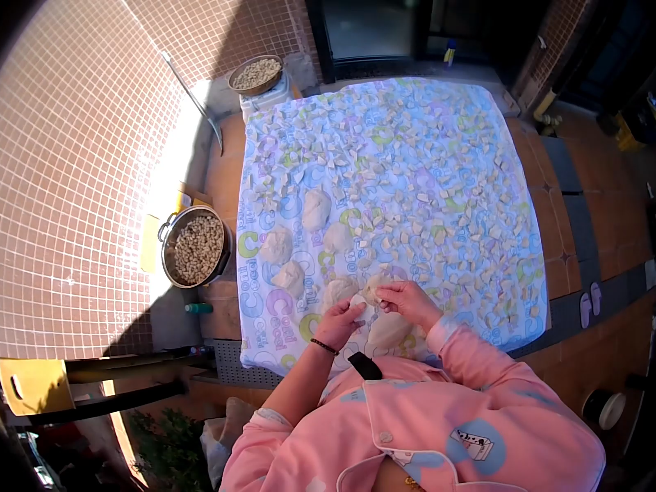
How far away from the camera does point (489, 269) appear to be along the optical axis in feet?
1.825

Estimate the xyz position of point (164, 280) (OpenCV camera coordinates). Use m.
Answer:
(-0.855, 0.173, 1.109)

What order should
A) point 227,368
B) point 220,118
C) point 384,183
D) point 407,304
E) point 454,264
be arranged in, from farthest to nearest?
point 220,118 > point 227,368 > point 384,183 > point 454,264 > point 407,304

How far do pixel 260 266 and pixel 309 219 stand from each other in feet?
0.607

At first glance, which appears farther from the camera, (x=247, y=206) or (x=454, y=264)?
(x=247, y=206)

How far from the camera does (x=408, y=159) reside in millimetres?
662

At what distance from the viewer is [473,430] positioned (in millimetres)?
176

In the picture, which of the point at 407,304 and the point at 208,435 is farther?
the point at 208,435

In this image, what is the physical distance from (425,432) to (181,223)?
1137 millimetres

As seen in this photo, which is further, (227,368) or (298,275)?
(227,368)

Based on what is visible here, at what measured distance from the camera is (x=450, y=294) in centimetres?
56.9

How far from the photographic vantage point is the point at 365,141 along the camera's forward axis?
0.699 metres

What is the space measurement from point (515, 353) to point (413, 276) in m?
1.059

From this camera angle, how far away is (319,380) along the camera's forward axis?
407mm

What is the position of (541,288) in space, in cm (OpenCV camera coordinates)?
(59.5, 12.0, 51.5)

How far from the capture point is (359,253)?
63.3cm

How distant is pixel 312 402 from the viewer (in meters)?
0.386

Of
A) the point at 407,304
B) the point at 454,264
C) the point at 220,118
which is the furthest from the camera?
the point at 220,118

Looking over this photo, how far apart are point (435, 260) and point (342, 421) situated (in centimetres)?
46.1

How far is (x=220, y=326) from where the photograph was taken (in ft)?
4.676

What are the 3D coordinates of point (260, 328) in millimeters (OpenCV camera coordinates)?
(-183, 220, 633)

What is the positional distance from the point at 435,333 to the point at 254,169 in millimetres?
680

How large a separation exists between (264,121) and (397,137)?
17.81 inches
